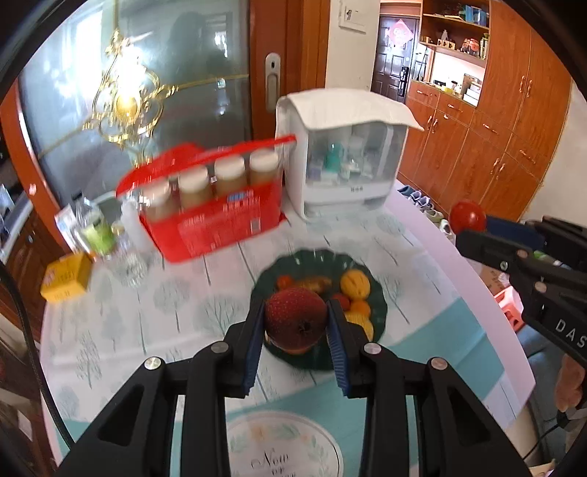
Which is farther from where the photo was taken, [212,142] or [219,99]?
[212,142]

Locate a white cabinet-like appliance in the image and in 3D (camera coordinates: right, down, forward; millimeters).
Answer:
(345,161), at (111, -181, 441)

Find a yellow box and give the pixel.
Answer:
[65, 277]

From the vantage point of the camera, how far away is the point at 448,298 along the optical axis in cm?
39.8

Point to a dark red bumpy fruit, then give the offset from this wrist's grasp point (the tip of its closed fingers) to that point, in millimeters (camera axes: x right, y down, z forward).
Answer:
(295, 317), offset (2, -3, -29)

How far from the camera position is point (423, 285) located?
1.387 ft

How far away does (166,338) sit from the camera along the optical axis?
1.100 feet

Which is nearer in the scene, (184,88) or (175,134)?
(184,88)

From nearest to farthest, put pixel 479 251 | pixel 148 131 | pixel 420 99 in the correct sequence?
pixel 479 251 < pixel 148 131 < pixel 420 99

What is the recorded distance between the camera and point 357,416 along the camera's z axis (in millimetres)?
264

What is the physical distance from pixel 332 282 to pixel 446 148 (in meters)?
1.76

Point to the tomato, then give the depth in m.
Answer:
(467,217), 0.106 m

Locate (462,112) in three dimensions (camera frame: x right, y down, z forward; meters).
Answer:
(1.278, -1.021, 1.086)

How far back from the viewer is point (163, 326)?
350 mm

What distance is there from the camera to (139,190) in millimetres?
293

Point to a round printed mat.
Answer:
(282, 447)

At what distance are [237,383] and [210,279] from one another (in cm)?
38.6

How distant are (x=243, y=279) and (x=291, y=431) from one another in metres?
0.29

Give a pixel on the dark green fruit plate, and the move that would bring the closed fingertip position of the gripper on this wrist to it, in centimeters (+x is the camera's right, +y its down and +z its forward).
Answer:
(378, 312), offset (14.9, 7.5, 23.1)

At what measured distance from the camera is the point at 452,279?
1.408 feet

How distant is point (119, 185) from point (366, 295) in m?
0.47

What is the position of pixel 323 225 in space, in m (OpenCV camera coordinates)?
(0.074, -0.055, 0.531)

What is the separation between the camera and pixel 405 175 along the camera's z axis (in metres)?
1.92
